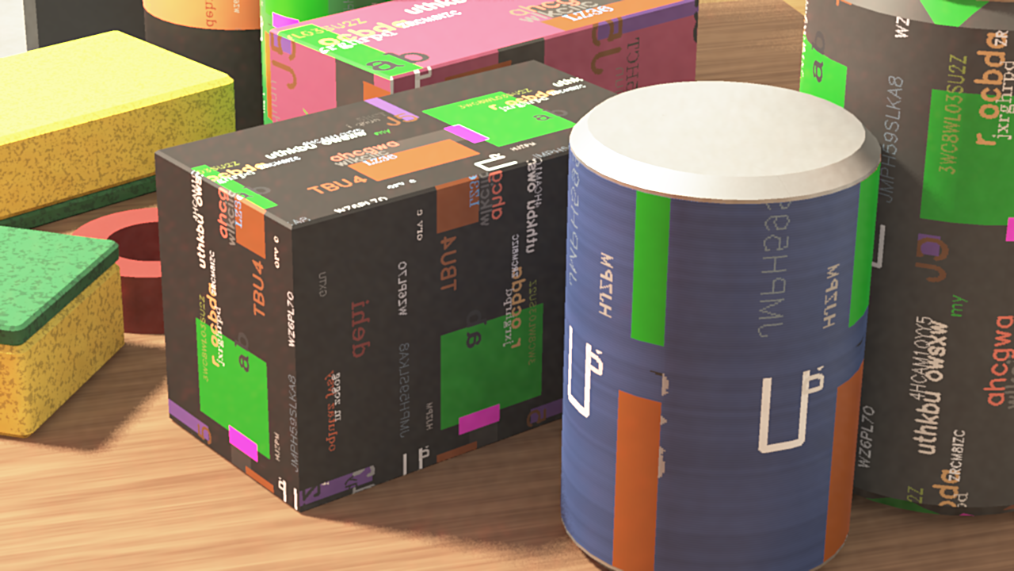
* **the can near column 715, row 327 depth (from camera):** 51.1 cm.
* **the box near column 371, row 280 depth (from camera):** 56.7 cm.
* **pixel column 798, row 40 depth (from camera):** 95.1 cm.
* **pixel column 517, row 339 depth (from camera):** 60.7 cm.
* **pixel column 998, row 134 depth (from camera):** 53.3 cm.
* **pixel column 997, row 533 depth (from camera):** 57.4 cm.
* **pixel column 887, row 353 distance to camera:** 56.4 cm.
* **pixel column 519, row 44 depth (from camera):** 69.5 cm.
